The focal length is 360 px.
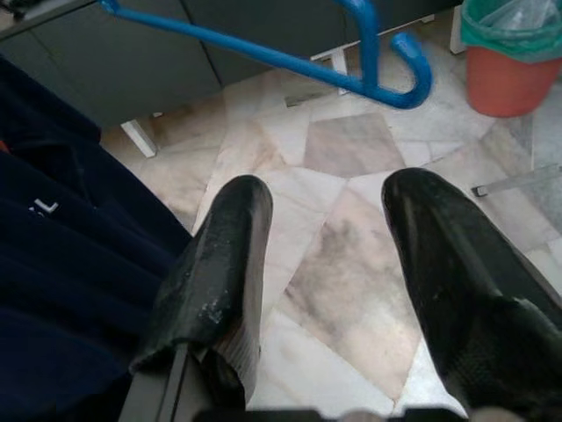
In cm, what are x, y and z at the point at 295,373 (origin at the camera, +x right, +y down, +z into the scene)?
(2.9, 34.3, 72.2)

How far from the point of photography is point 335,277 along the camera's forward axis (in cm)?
81.8

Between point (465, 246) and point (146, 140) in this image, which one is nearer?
point (465, 246)

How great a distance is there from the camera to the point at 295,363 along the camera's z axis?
0.732 m

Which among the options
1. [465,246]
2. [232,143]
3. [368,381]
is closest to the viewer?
[465,246]

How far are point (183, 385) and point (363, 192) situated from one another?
0.903 m

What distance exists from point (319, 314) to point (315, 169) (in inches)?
16.89

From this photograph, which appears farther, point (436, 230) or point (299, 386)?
point (299, 386)

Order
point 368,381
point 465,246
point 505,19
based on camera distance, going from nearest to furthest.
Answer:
1. point 465,246
2. point 368,381
3. point 505,19

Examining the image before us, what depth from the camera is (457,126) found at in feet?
3.165

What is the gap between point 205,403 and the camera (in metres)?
0.065

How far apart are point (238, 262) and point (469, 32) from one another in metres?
0.986

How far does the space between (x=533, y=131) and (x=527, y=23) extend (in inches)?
10.02

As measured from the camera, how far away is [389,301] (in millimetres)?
749

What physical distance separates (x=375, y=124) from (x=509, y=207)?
0.435 metres

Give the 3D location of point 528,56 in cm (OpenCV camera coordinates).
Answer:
(53.8, -32.4, 76.8)

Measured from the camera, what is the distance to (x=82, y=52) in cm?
91.0

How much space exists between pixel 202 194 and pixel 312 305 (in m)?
0.522

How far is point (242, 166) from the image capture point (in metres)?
1.144

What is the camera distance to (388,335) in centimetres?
71.2

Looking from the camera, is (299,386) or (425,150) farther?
(425,150)

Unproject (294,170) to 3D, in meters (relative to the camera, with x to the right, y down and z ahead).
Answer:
(0.039, -0.103, 1.057)

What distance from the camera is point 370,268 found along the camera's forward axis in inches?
31.71
